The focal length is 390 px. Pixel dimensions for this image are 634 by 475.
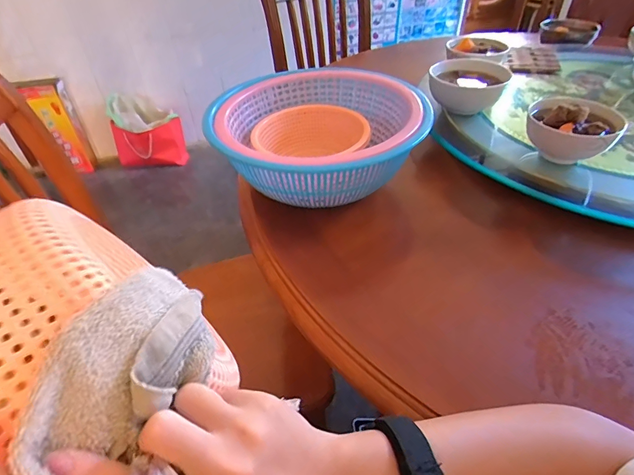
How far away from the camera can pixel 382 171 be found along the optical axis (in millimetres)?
485

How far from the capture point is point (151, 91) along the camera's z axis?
2.06 meters

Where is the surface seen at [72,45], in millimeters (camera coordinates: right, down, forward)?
(-1164, -914, 1872)

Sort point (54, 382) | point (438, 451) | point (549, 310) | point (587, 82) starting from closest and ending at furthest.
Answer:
point (54, 382) → point (438, 451) → point (549, 310) → point (587, 82)

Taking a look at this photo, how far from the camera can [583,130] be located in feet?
1.65

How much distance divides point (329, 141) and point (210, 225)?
131.2 centimetres

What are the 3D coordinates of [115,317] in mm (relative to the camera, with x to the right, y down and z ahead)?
(-99, 39, 193)

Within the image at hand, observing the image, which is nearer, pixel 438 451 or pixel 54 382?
pixel 54 382

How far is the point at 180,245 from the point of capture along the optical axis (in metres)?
1.63

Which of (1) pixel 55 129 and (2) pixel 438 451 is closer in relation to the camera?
(2) pixel 438 451

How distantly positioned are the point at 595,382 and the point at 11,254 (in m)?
0.46

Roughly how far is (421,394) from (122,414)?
25.9 cm

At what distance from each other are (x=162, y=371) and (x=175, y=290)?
0.169 ft

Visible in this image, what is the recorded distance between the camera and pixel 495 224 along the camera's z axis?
1.966ft

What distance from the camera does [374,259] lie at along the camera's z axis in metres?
0.49

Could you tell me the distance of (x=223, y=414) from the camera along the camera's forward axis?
0.20 metres

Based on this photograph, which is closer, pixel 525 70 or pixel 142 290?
pixel 142 290

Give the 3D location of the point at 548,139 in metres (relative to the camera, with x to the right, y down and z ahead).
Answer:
(0.303, -0.128, 0.515)

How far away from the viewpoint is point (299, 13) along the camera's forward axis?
4.032ft

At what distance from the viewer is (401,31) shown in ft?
7.17

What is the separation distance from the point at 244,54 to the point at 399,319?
194.9 cm

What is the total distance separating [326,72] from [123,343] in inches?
21.66

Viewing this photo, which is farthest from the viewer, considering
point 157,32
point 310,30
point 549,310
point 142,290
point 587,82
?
point 157,32
